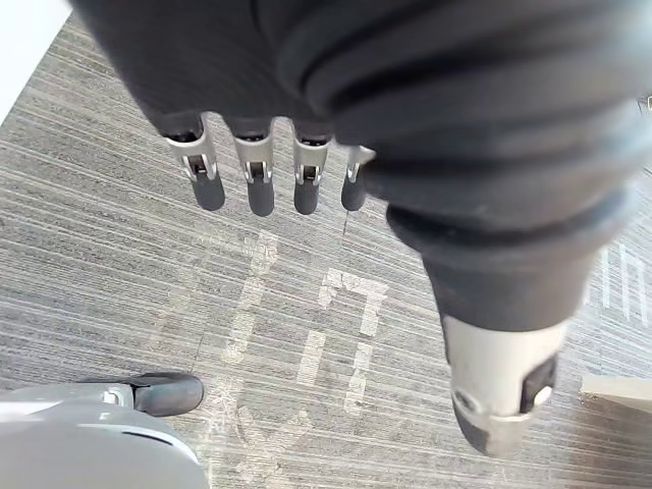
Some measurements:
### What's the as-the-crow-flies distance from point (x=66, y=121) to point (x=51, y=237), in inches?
Around 8.3 inches

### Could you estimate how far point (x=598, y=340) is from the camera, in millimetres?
Around 935 millimetres

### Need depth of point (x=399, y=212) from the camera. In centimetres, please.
Around 6.9 centimetres

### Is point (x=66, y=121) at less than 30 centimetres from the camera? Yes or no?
No

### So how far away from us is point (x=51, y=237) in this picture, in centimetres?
Around 50.7 centimetres

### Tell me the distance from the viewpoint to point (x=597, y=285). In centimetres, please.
Around 97.9 centimetres

